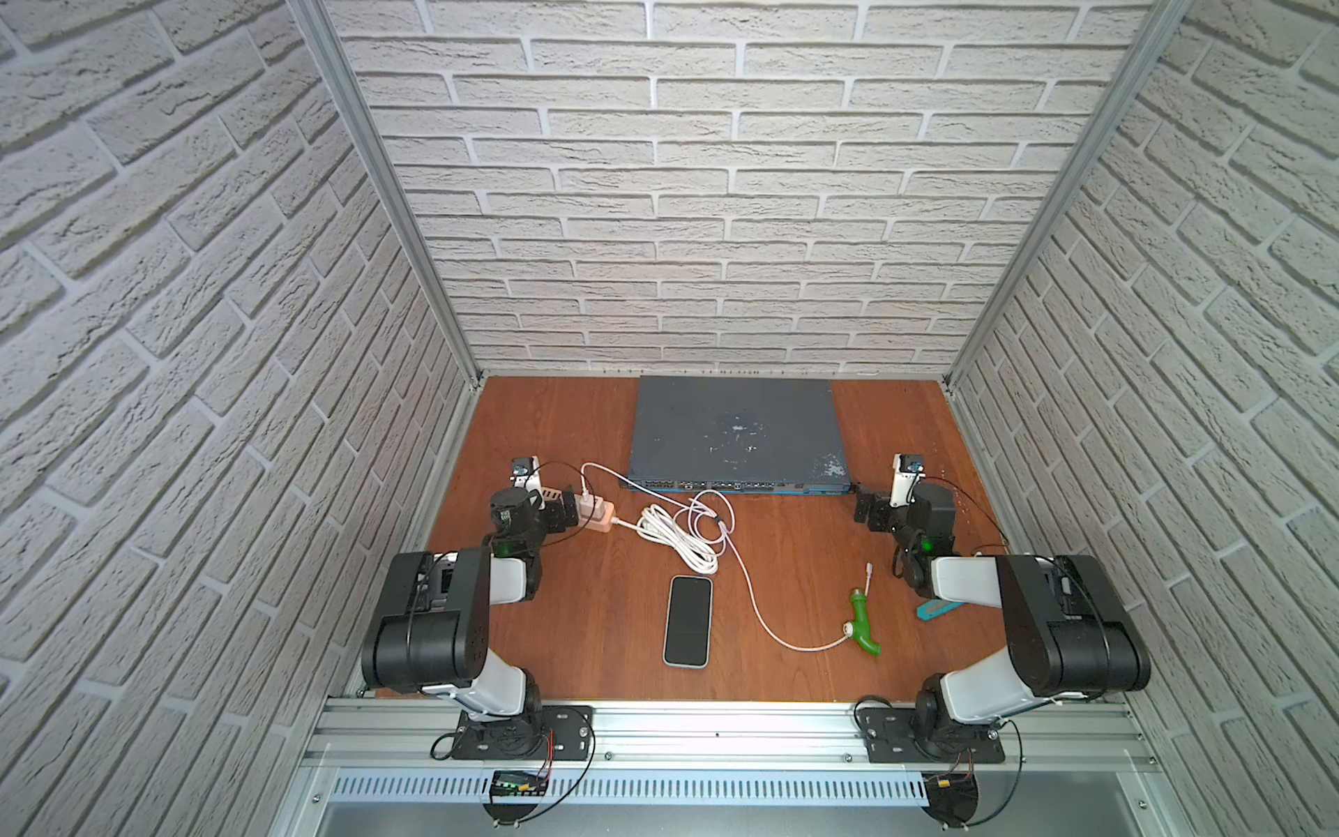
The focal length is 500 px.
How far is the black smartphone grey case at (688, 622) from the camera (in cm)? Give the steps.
Endpoints: (687, 668), (690, 575)
Real size ≈ 15.0 cm
Size in pixels = √((690 − 687)² + (668 − 575)²) = 93 px
Distance from the camera = focal length × real size ÷ size in pixels = 500 × 15.0 ÷ 93 = 80.6 cm
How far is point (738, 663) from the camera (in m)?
0.825
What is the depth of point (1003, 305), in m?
1.069
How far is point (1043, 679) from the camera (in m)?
0.456
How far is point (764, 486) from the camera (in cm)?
101.8
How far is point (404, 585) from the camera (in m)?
0.489
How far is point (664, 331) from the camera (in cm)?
117.0
